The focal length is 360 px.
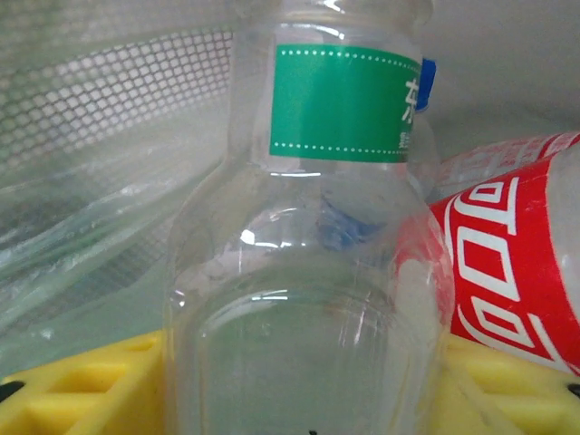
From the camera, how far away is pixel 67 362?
71 mm

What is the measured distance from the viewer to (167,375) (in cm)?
8.0

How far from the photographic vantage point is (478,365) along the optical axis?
0.071 meters

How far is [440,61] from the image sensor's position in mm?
276

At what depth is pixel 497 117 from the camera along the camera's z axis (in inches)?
10.15

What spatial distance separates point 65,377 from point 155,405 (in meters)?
0.018

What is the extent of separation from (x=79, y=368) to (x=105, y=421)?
20 mm

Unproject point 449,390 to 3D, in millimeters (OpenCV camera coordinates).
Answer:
(30, 32, 66)

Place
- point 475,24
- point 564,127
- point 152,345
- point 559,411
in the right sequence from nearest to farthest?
point 559,411, point 152,345, point 564,127, point 475,24

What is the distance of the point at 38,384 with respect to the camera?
0.208ft

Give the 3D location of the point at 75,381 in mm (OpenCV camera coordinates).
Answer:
(-42, 33, 70)

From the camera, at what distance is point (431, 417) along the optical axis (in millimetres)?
74

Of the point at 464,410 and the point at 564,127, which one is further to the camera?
the point at 564,127

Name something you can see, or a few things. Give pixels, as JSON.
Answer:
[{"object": "red-label bottle", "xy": [507, 264]}, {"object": "green label", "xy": [345, 104]}]

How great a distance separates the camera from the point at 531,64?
247 mm

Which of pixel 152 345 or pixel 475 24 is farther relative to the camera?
pixel 475 24

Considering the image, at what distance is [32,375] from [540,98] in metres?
0.307
